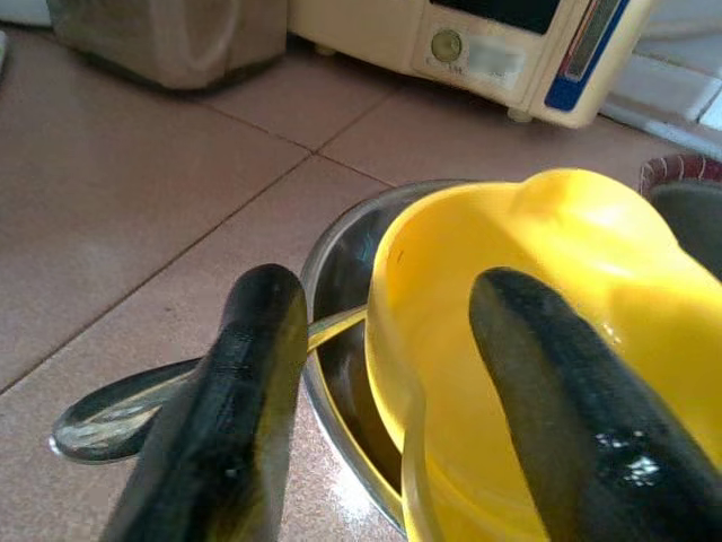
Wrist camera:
**What's the range from the camera to the surface at (102, 197), in meters?**
Approximately 0.205m

**Which one is closer up, the surface at (475, 128) or the surface at (402, 224)?**
The surface at (402, 224)

**At what distance from the camera does the surface at (510, 288) appear, in meters?**
Approximately 0.094m

**Please report the distance between the lens and the surface at (77, 55). Give it in meters.**
Approximately 0.285m

**How far from the camera would you say the surface at (380, 317) is, in meters?**
Approximately 0.116m

**Give me the depth of the surface at (32, 106). Give it in meters.**
Approximately 0.242m

